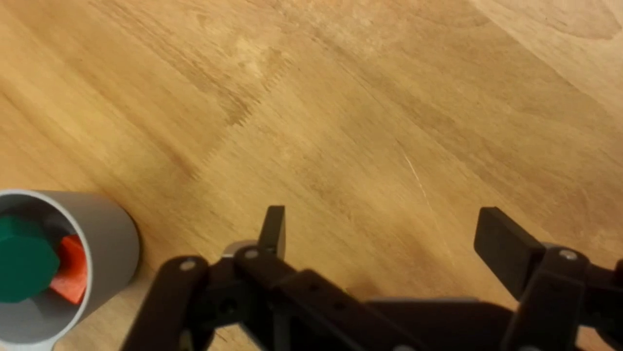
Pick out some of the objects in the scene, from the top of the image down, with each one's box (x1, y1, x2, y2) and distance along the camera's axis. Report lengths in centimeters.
1. gray plastic cup: [0, 190, 140, 351]; 20.8 cm
2. green block: [0, 215, 60, 303]; 19.2 cm
3. red block: [50, 235, 88, 305]; 21.4 cm

